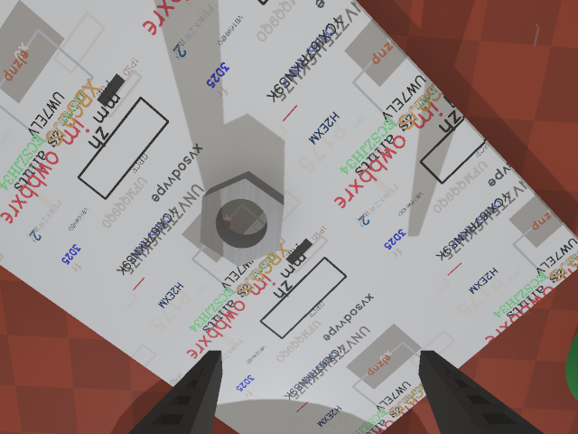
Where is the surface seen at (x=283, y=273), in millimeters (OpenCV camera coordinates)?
(-2, 21, 148)

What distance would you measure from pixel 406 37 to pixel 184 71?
0.246 feet

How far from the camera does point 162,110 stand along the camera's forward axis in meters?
0.13

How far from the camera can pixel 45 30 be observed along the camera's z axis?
0.12 meters

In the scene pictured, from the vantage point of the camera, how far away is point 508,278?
149 millimetres

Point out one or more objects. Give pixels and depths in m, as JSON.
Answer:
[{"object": "book", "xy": [311, 127], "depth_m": 0.133}, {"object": "nut", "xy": [234, 240], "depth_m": 0.135}]

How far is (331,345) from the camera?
0.16m

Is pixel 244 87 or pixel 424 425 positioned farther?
pixel 424 425

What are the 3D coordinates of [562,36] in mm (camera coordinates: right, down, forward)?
(93, -61, 137)

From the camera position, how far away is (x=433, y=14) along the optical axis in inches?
5.29

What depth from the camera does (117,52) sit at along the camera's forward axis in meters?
0.13

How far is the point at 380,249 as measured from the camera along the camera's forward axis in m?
0.14

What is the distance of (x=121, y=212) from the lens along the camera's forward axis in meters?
0.14

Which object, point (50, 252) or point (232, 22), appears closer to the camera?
point (232, 22)

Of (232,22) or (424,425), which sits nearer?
(232,22)

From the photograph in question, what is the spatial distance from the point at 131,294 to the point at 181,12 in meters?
0.10

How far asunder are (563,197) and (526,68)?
0.05m

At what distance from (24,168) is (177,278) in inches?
2.49
